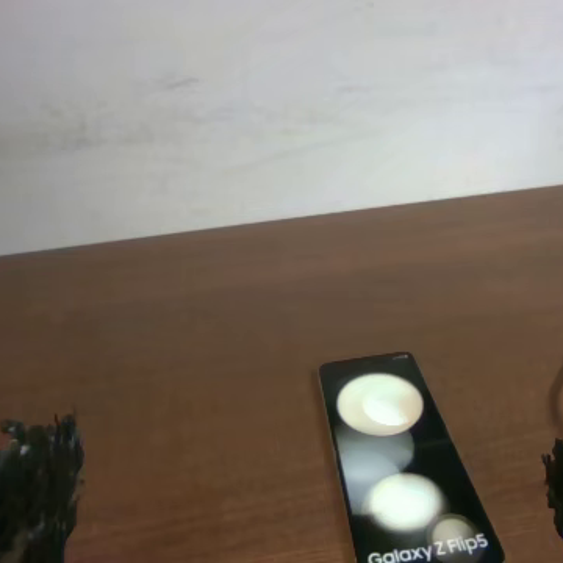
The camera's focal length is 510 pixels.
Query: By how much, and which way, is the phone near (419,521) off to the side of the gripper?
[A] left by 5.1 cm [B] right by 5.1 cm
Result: B
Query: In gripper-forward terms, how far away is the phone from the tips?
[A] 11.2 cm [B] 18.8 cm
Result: A
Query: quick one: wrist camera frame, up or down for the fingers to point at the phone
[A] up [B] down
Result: B
